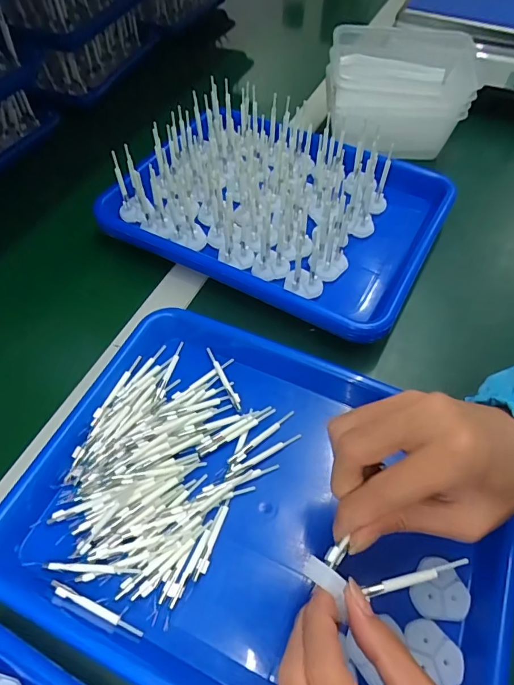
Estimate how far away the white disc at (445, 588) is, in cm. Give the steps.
Endpoints: (438, 557), (438, 620)
Physical size ≈ 4.2 cm
Size in the image = 620 - 557 = 63 px
Focal length ≈ 440 px
Distance from the camera = focal length · physical size / size in the image = 440 · 4.2 / 63 = 29.3 cm
